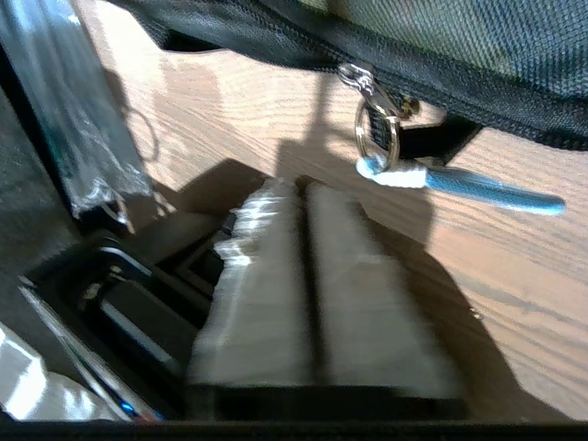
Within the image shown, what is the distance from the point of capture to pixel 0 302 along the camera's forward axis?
2.145ft

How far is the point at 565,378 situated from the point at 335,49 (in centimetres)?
39.8

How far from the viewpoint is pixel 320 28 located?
0.118 m

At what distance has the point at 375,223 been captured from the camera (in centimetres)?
39.4

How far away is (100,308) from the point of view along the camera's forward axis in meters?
0.311

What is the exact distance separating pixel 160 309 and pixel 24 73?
1.422 ft

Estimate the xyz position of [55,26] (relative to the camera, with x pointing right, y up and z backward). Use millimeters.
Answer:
(-299, 243, -471)

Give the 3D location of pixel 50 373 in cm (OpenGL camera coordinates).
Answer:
(-51.9, -32.7, -80.0)

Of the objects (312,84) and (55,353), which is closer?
(312,84)

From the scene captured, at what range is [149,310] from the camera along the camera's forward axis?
0.291 meters

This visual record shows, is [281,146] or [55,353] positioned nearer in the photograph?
[281,146]

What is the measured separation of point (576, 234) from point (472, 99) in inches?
9.30

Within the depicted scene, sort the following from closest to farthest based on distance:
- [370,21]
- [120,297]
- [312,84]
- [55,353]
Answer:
[370,21] < [120,297] < [312,84] < [55,353]

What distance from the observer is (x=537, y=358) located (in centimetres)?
37.9

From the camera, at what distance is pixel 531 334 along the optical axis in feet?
1.197

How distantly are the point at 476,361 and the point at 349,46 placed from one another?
0.410 meters

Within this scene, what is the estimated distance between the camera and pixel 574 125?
0.308 feet

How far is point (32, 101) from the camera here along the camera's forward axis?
1.744 feet

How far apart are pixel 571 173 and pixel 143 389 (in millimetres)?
309

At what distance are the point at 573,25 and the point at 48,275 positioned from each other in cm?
36.0

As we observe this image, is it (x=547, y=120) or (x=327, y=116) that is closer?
(x=547, y=120)

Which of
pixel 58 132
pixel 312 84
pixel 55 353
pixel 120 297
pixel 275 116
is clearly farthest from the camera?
pixel 55 353

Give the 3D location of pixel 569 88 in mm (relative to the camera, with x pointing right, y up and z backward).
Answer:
(61, 29, -91)
